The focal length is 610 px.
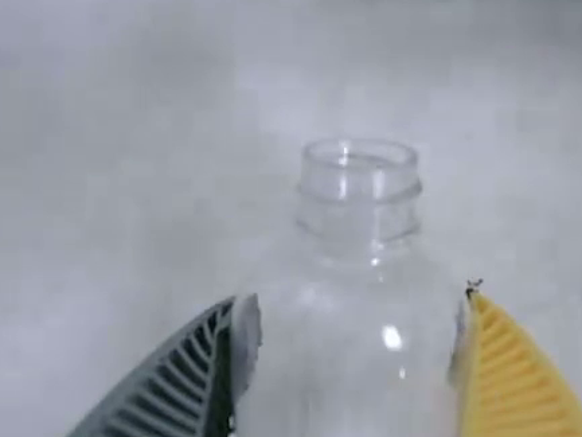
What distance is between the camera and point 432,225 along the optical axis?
155mm

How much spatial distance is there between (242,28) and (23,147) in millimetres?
62

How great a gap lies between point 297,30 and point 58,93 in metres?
0.061

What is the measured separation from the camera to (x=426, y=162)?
0.154 metres

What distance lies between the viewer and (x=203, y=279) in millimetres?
157

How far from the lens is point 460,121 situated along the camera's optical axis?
0.500 feet

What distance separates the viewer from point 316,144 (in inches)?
6.05

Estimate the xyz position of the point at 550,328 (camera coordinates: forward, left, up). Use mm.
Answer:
(161, -70, -30)

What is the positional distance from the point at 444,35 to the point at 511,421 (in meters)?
0.095

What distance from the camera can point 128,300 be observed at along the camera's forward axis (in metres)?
0.159

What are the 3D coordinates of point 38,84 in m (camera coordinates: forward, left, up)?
(0.152, 0.061, 0.033)

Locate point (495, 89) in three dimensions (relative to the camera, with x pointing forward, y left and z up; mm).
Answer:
(151, -52, 33)

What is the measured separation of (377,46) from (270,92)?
2.9 cm

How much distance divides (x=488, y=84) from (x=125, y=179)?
95 millimetres

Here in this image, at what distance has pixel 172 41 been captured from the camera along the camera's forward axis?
5.92 inches

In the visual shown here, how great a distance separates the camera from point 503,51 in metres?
0.149

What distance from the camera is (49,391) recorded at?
0.539 ft

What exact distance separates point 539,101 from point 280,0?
0.070 metres
